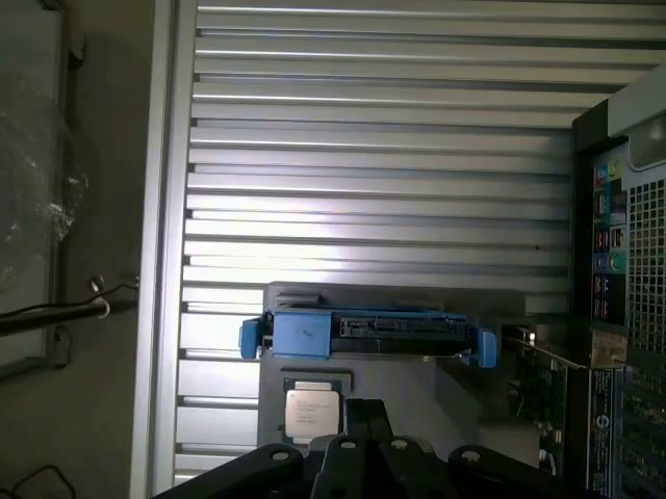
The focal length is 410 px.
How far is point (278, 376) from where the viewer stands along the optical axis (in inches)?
13.09

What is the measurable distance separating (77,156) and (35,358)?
1.870ft

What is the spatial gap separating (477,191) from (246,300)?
0.215m

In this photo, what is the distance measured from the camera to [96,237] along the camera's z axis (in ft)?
3.870

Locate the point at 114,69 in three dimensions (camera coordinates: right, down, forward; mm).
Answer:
(-652, -557, 1216)

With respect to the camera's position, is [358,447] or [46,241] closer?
[358,447]

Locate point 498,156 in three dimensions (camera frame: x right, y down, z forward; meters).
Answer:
(0.141, -0.083, 0.345)

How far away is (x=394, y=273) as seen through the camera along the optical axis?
0.342m

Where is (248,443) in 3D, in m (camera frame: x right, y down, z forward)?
(-0.070, 0.157, 0.339)

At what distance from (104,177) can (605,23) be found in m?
1.232

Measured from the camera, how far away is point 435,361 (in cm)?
33.0

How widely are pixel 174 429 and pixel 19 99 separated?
1.174m

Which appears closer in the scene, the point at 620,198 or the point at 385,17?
the point at 620,198

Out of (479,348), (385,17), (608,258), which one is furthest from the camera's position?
(385,17)

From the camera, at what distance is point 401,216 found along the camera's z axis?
34.5 centimetres

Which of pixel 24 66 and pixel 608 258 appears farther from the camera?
pixel 24 66

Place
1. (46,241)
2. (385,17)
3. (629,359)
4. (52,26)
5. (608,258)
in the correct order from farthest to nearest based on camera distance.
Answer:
1. (52,26)
2. (46,241)
3. (385,17)
4. (608,258)
5. (629,359)

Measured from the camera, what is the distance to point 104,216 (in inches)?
46.52

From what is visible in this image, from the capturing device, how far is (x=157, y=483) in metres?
0.339

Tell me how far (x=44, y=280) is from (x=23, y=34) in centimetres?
70.0

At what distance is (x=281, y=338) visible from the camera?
18.3 centimetres

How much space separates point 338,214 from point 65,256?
1145 mm

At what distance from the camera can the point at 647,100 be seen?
0.252m
